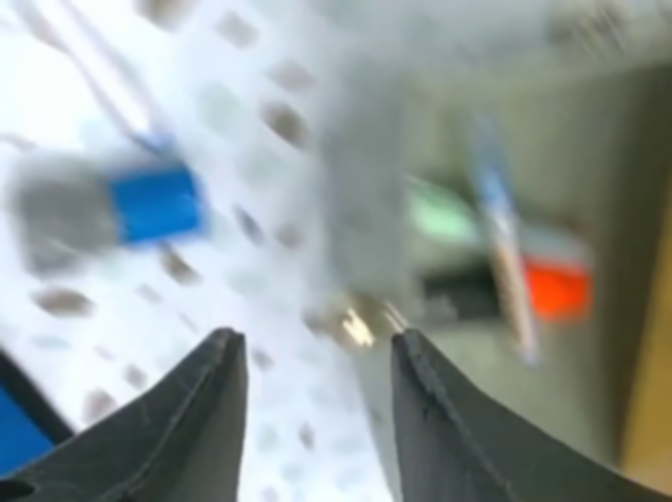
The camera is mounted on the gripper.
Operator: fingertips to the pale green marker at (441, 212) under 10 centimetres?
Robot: nope
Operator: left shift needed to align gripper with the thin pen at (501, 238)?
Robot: nope
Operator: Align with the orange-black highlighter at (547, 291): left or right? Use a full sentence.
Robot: To reach the orange-black highlighter at (547, 291), the hand has to go right.
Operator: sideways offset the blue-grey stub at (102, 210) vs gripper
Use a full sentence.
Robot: The off-center distance of the blue-grey stub at (102, 210) from the gripper centerline is 8 centimetres left.
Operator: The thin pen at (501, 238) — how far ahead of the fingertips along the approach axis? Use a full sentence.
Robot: Along the gripper's pointing direction, the thin pen at (501, 238) lies ahead of the fingertips by 11 centimetres.
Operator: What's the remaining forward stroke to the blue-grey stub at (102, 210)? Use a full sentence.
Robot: Along the tool axis, the blue-grey stub at (102, 210) sits beyond the tool tip by 10 centimetres.
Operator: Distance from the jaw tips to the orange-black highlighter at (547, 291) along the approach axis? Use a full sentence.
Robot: The axial distance from the jaws to the orange-black highlighter at (547, 291) is 12 centimetres.
